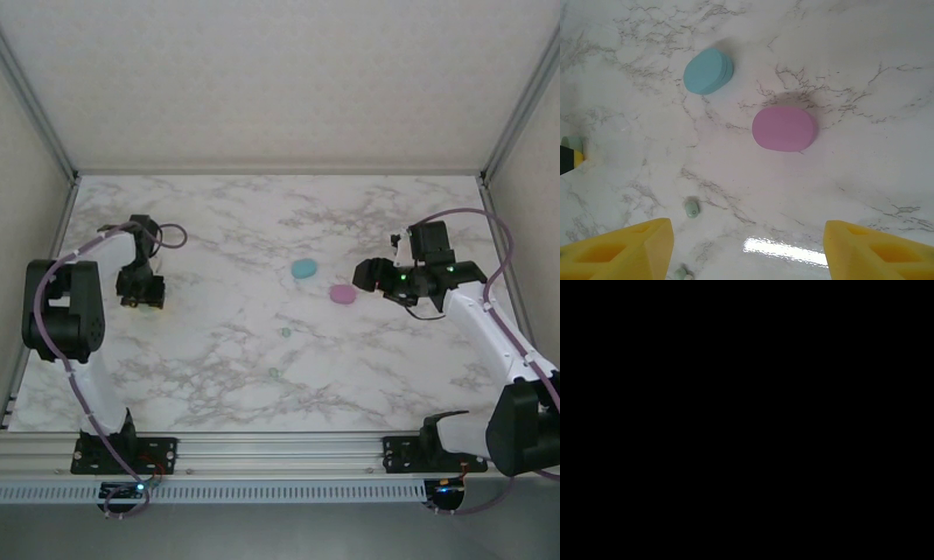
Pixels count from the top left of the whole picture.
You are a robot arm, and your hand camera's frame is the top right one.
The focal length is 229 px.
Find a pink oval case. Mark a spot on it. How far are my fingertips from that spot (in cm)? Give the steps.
Where the fingertips would meet: at (750, 226), depth: about 9.4 cm
Pink oval case: at (785, 128), depth: about 20.4 cm
Ahead = object depth - fingertip depth = 20.4 - 9.4 = 11.0 cm
Right of the fingertips: about 3.2 cm
Down from the fingertips: about -4.6 cm
Total distance = sqrt(ahead^2 + right^2 + down^2) = sqrt(11.0^2 + 3.2^2 + (-4.6)^2) = 12.3 cm
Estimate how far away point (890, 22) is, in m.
0.181
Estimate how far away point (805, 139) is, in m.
0.194
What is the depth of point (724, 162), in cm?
27.2
